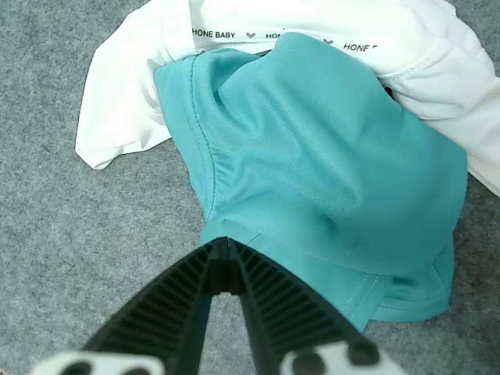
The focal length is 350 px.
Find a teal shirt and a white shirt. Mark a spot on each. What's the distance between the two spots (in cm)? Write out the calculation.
Teal shirt: at (313, 169), depth ≈ 18.3 cm
White shirt: at (424, 54), depth ≈ 18.8 cm
Offset across the image ≈ 8.6 cm
Depth offset = 18.8 − 18.3 = 0.5 cm
Straight-line distance = √(offset across the image² + depth offset²) = √(8.6² + 0.5²) = 8.6 cm
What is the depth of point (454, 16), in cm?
21.2
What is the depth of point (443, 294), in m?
0.217
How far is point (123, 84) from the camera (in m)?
0.230
